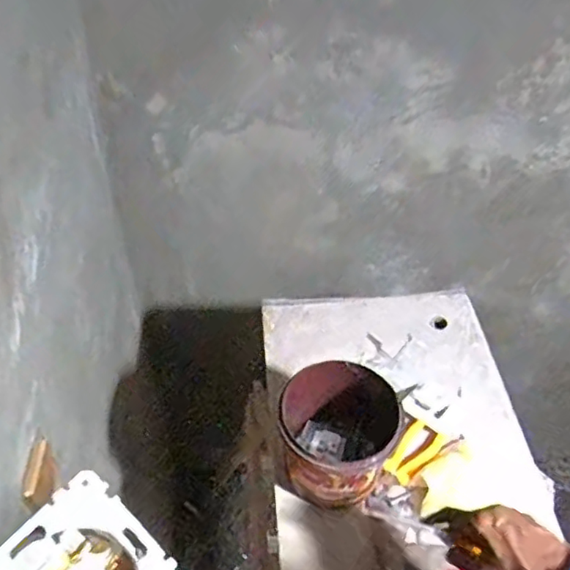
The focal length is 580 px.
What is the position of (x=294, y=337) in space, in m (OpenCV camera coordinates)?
(0.018, 0.094, 1.047)

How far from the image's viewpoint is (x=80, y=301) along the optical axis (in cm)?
99.5

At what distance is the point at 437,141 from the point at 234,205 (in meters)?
0.484

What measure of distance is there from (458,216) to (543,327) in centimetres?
69.7

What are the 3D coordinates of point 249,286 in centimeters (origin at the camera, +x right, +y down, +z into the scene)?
(-9.6, 0.5, 157.1)

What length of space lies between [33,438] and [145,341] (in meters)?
0.750

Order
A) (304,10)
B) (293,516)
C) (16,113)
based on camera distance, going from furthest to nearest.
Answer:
(304,10), (293,516), (16,113)

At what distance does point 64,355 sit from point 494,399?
2.329ft

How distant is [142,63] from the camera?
3.599ft

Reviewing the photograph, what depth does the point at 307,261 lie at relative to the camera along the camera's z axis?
1541 millimetres

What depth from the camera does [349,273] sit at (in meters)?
1.592

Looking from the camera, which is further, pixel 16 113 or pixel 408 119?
pixel 408 119

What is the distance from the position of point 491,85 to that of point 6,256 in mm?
970

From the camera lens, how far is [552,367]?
6.957 feet

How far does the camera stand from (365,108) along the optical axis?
1209 millimetres

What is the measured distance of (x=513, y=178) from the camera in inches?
54.85

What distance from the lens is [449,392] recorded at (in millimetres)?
981

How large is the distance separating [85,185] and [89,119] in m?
0.126

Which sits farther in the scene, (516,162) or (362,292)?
(362,292)

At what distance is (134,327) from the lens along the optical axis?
148.1 cm

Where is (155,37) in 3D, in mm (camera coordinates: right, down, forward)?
(-235, -450, 1064)

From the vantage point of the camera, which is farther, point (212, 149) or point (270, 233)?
point (270, 233)

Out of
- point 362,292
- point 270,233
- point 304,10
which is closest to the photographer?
point 304,10
